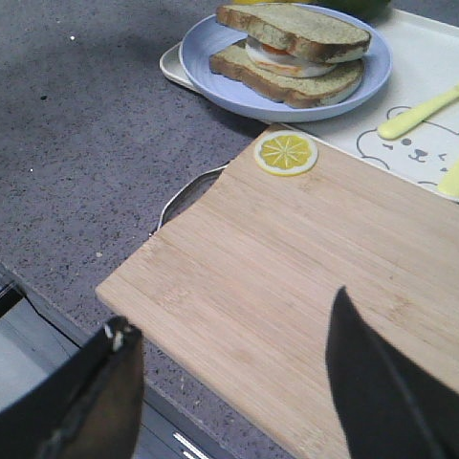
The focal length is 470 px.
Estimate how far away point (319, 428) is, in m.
0.286
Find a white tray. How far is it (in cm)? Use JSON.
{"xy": [436, 54], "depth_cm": 54.6}
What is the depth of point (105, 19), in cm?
63.6
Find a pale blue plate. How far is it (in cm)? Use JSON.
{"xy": [208, 37], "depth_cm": 55.0}
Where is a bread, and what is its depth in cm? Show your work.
Position in the image: (299, 93)
Edge pixels: (209, 63), (356, 88)
Span in the image = sqrt((356 - 209)^2 + (88 - 63)^2) = 149 px
Actual span ≈ 15.8 cm
Distance from the camera = focal length * actual span / span in the image = 470 * 15.8 / 149 = 49.8 cm
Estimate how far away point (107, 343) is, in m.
0.096
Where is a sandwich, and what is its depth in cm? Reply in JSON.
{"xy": [299, 54], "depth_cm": 45.2}
